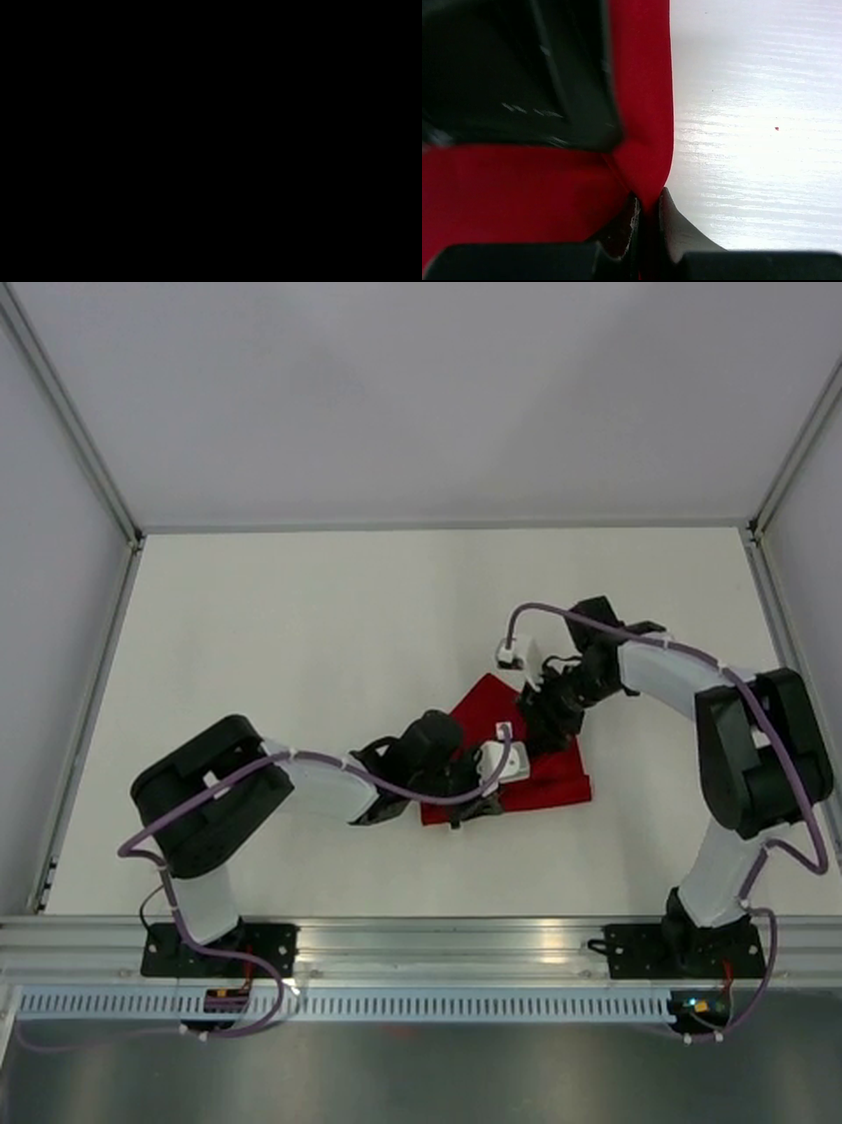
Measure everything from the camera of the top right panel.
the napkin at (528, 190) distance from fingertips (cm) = 6.7
